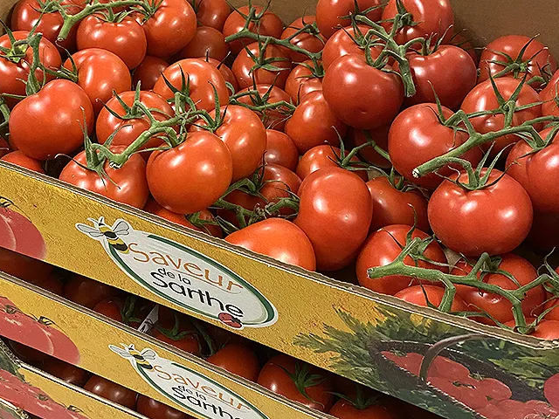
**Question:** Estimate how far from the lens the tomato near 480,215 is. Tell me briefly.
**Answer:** Roughly 67.9 centimetres from the viewpoint.

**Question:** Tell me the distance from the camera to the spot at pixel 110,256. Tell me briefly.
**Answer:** 71.7 centimetres.

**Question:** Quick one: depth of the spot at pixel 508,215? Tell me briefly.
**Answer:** Roughly 68.0 centimetres.

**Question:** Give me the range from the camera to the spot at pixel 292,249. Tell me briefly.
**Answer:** About 70.7 centimetres from the camera.

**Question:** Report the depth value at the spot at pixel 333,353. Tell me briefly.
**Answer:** Maybe 66.7 centimetres.

